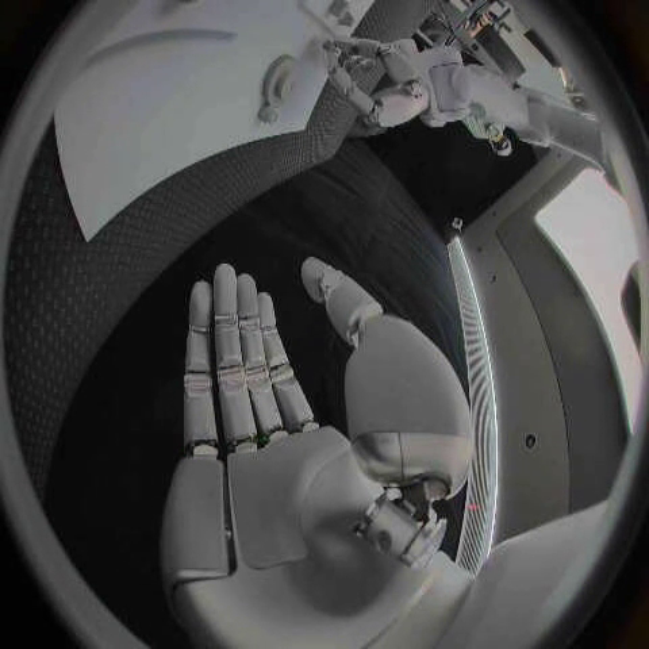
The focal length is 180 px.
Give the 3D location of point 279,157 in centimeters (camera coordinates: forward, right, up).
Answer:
(31.1, -8.3, 27.4)

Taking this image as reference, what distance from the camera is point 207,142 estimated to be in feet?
0.455

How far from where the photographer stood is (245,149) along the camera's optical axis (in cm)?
20.6

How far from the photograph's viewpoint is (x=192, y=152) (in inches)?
5.12

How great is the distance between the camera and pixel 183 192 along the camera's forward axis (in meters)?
0.156

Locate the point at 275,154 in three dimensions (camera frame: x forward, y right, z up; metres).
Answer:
(0.289, -0.085, 0.261)

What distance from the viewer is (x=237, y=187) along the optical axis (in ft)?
0.838

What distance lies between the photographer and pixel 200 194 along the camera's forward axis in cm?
18.7

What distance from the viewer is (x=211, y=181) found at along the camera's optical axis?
0.625 feet

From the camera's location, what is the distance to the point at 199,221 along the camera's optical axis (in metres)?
0.219

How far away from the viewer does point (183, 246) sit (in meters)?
0.216
